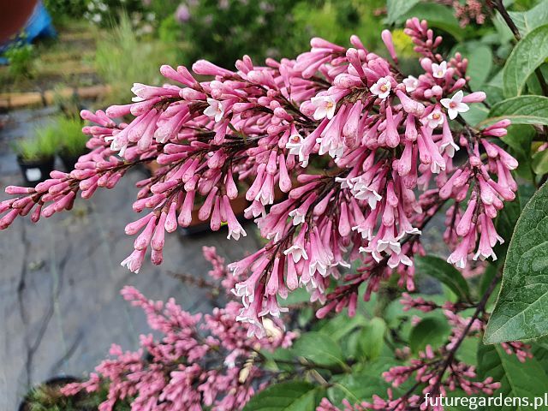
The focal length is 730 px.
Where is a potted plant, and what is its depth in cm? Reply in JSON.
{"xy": [37, 155], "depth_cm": 262.6}
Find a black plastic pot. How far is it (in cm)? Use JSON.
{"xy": [36, 169], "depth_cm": 259.9}
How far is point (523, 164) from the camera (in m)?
1.35
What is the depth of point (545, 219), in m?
1.24
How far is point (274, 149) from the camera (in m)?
1.25
